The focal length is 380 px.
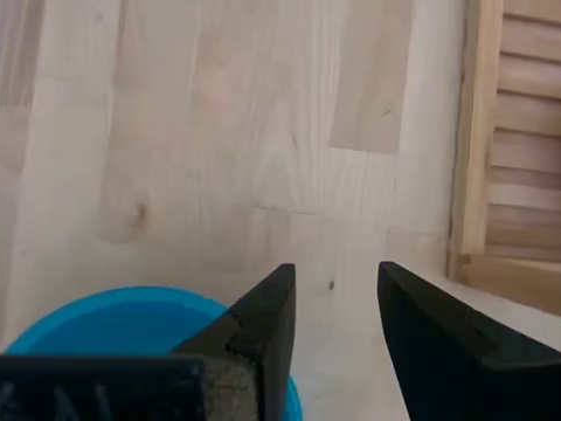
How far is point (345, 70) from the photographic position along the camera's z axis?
0.830 ft

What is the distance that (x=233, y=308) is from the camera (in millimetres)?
76

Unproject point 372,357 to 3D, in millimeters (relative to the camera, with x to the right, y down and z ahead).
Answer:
(62, 100, 252)

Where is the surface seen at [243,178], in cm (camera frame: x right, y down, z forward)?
(-2.4, -2.1, 24.7)

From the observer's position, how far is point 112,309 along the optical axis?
18.2cm

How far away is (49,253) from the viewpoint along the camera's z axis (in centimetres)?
23.8

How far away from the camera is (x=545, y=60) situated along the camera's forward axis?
0.260m

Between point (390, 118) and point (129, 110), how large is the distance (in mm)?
171

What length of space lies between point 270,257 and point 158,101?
4.85 inches

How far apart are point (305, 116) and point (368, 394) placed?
0.631ft

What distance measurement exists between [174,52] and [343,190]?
0.140 meters

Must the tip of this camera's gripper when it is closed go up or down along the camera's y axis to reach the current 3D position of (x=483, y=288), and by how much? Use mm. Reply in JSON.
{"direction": "down", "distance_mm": 26}

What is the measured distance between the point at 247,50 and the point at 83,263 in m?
0.170

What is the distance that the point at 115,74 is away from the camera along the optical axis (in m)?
0.242

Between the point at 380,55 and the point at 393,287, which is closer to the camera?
the point at 393,287

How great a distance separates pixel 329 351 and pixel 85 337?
145 millimetres

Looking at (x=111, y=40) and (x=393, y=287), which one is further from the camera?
(x=111, y=40)

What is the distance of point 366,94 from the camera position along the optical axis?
0.254 meters

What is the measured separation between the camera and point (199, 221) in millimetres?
245

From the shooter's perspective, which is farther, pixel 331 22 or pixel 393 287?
pixel 331 22

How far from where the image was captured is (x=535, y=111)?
0.851ft

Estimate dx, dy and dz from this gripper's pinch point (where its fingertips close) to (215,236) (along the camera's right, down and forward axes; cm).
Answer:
(-5.7, -0.2, 13.7)

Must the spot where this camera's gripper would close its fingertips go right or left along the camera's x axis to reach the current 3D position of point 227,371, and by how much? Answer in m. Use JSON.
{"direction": "left", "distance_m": 0.022}

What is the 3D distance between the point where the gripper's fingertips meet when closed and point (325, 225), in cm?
14.3

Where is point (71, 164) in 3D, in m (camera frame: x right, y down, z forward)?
(-0.129, -0.029, 0.239)
